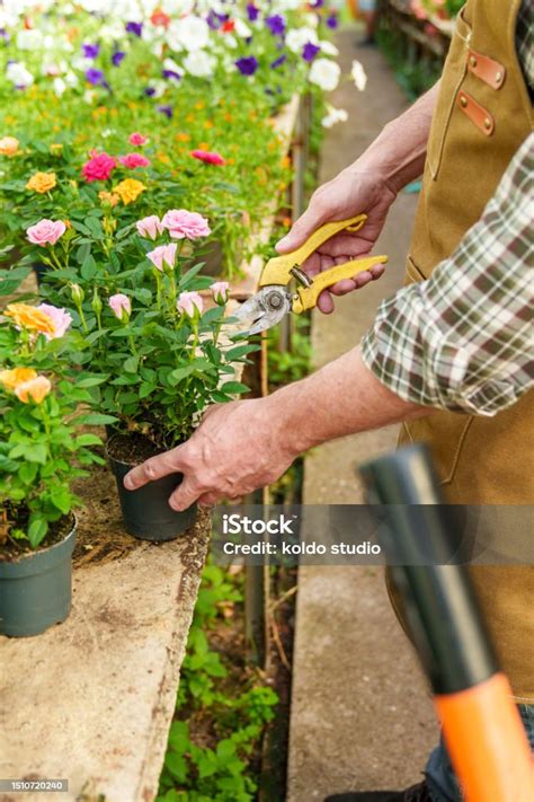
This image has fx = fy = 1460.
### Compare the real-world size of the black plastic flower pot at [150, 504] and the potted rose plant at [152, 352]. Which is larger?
the potted rose plant

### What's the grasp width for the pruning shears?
approx. 0.06 meters

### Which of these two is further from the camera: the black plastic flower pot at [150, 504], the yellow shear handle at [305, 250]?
the yellow shear handle

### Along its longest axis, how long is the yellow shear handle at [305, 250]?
approx. 0.14 meters

